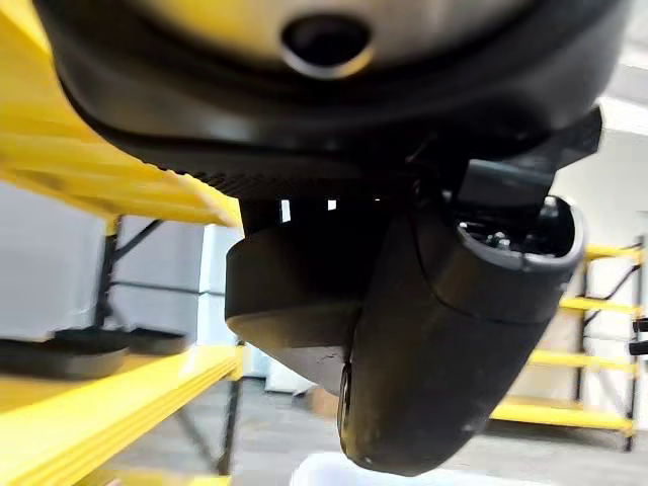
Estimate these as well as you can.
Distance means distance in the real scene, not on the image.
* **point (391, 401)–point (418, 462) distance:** 1.2 inches
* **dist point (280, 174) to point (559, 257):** 2.4 inches
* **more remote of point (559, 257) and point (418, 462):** point (418, 462)
